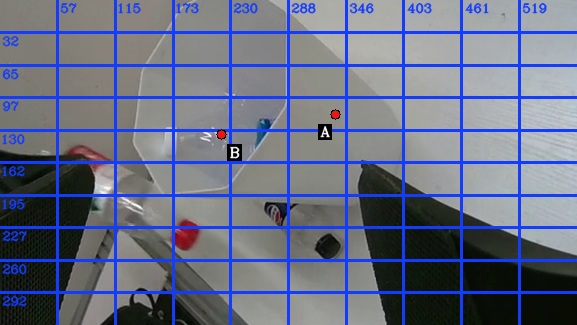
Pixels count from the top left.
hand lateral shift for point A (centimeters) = 9.3 right
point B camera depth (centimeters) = 54.6
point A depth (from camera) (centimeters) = 43.1
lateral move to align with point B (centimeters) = 2.3 left
